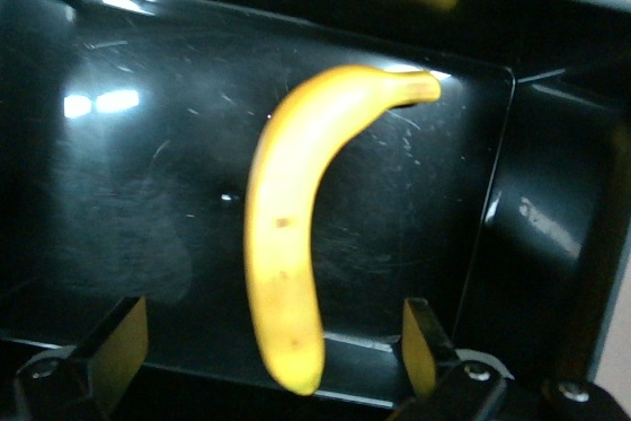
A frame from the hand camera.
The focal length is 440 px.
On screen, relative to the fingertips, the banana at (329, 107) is higher.
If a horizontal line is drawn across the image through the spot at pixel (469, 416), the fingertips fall above it.
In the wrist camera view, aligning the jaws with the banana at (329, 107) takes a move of 24 millimetres to the right and 82 millimetres up.
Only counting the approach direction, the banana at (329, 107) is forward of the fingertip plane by 60 millimetres.
